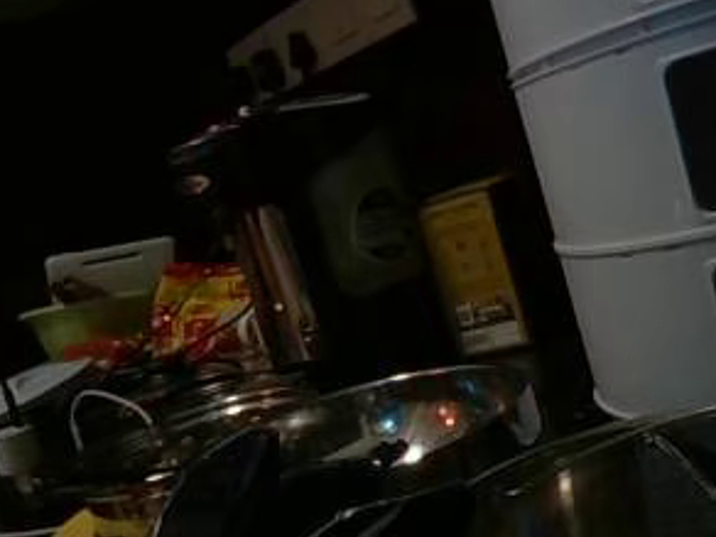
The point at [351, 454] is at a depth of 486 mm.
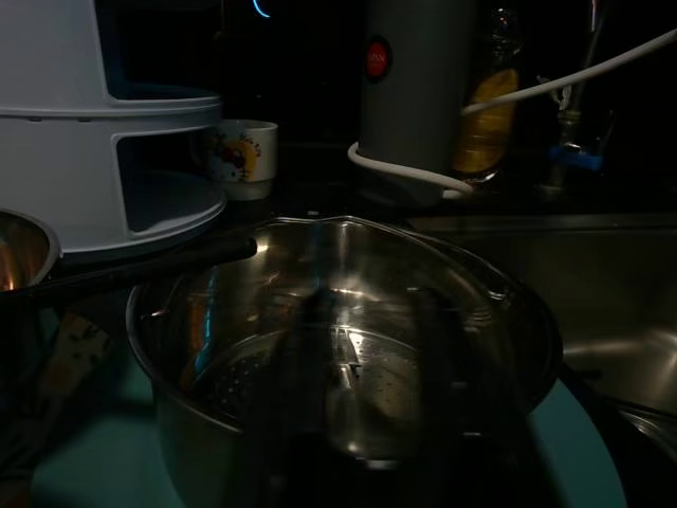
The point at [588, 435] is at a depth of 172 mm.
